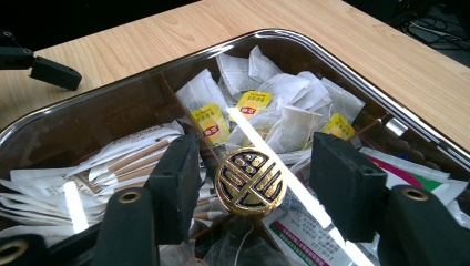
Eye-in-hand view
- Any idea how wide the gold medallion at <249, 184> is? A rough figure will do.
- Roughly 30 millimetres
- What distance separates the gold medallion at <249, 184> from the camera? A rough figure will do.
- Roughly 107 millimetres
